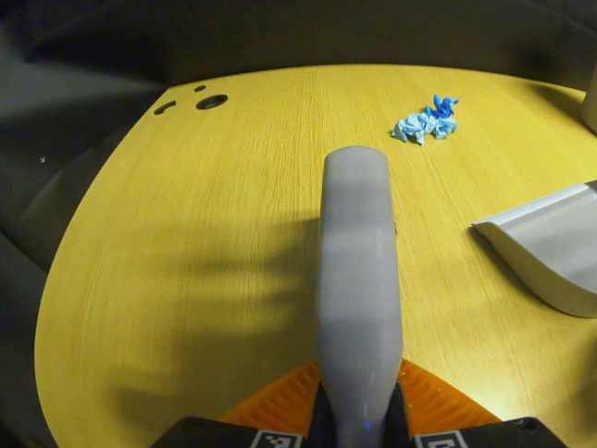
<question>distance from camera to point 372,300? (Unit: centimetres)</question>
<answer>10.2 cm</answer>
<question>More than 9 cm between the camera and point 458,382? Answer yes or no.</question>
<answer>Yes</answer>
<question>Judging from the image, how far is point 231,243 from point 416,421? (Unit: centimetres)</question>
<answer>19.9 cm</answer>
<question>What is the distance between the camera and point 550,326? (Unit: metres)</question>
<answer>0.147 m</answer>
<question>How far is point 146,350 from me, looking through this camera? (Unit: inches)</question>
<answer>7.3 in</answer>
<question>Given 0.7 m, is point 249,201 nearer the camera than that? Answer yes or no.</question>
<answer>Yes</answer>
